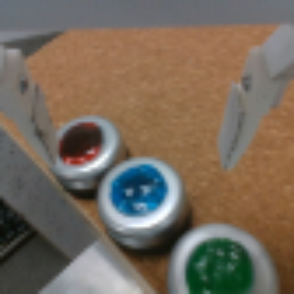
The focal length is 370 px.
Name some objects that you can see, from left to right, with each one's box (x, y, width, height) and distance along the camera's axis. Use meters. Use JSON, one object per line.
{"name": "black keyboard", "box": [0, 200, 32, 59], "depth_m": 1.793}
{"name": "red push button", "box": [60, 122, 42, 42], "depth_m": 0.315}
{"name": "blue push button", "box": [112, 164, 56, 53], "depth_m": 0.269}
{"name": "green push button", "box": [186, 238, 70, 56], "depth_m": 0.223}

